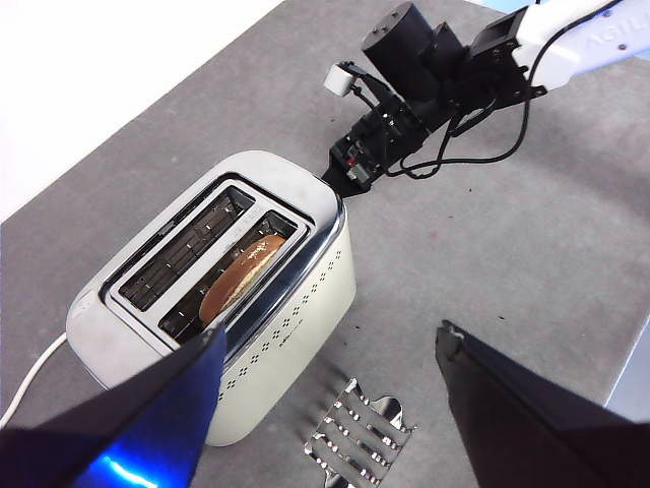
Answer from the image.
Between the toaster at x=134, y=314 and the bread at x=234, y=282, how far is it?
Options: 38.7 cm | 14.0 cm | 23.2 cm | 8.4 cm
8.4 cm
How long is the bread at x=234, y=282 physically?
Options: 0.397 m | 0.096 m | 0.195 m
0.096 m
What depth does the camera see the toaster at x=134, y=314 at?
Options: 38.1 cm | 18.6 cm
38.1 cm
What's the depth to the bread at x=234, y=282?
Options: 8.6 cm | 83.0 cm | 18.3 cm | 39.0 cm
39.0 cm
